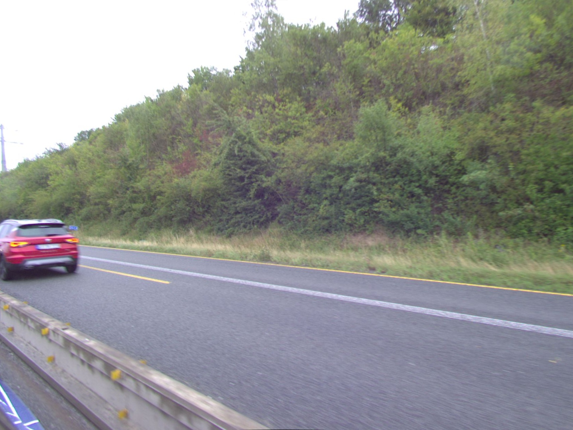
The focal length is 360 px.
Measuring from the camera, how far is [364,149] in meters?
13.6

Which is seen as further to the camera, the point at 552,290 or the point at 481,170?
the point at 481,170

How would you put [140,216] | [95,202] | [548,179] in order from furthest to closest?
[95,202], [140,216], [548,179]

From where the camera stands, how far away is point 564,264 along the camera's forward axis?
7.78 meters

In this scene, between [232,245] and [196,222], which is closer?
[232,245]

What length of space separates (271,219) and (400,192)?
721 centimetres

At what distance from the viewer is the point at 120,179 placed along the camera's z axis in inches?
1153

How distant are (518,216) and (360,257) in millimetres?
4716

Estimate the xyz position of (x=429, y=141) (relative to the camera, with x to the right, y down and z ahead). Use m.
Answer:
(4.89, -2.44, 12.20)

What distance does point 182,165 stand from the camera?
2630 centimetres

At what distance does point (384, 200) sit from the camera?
12.8 meters

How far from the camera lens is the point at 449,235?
11593mm

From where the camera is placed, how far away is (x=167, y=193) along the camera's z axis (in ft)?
70.5

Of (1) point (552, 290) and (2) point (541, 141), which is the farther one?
(2) point (541, 141)

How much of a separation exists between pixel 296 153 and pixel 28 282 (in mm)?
10808

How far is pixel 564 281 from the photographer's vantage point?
23.2 ft

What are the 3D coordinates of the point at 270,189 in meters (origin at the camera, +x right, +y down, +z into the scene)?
(-0.76, -1.20, 17.24)

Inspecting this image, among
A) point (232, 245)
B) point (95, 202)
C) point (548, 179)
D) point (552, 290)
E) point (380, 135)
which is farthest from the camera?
point (95, 202)

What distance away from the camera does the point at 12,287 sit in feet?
26.9

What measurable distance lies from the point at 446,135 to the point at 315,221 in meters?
6.00

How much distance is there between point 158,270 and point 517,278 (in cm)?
926

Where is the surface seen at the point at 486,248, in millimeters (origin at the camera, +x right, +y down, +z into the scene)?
(5416, 882, 9705)

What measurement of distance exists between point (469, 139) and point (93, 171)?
36.6 m
